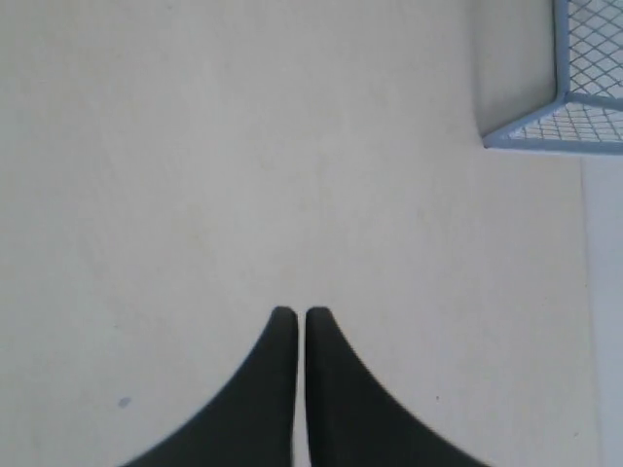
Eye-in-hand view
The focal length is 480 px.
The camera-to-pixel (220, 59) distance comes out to 20.4 cm.
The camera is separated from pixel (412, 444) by 6.4 cm.
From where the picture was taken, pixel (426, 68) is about 27.2 cm away.
